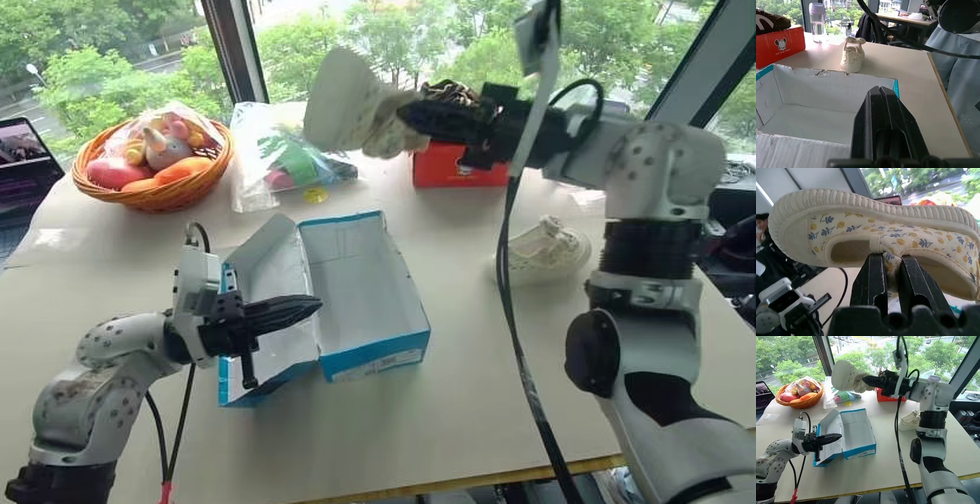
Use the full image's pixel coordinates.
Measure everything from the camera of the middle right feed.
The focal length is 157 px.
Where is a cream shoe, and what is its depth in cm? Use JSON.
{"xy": [871, 230], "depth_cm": 11.1}
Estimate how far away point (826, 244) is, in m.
0.129
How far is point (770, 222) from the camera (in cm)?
13.5
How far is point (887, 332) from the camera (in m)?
0.049
